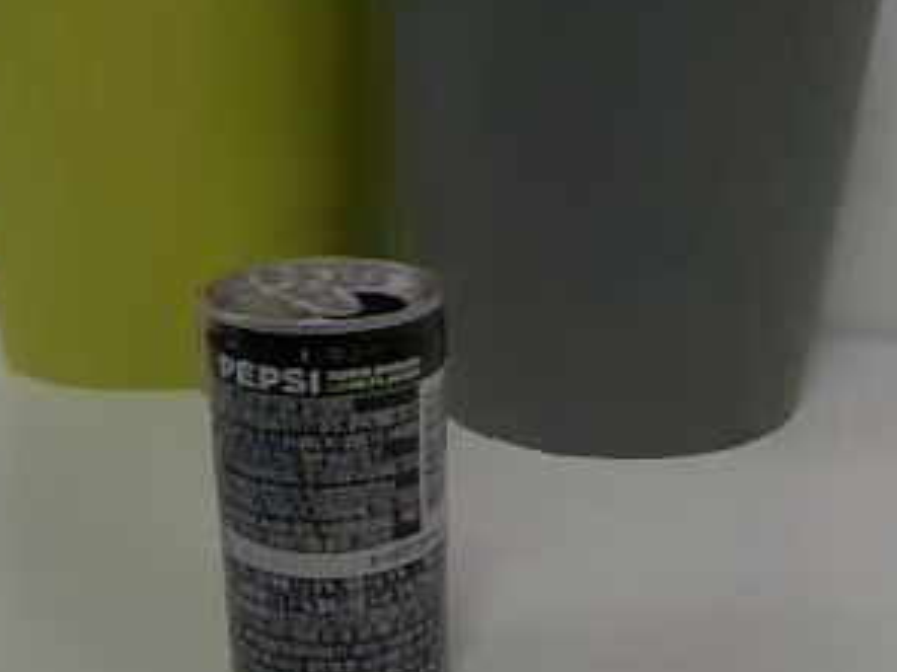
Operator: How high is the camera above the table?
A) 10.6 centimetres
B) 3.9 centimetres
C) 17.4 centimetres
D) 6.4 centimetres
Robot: C
